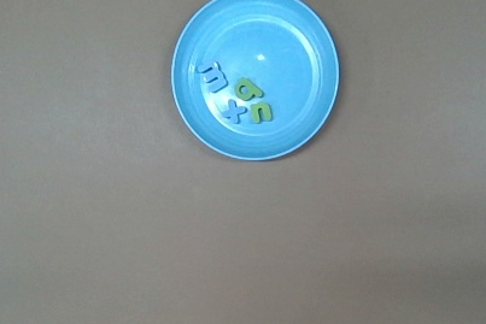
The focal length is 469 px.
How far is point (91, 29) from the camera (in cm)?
58.1
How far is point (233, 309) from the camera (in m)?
0.62
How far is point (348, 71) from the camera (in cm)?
57.0
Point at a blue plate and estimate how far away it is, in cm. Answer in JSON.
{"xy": [291, 40], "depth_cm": 56.2}
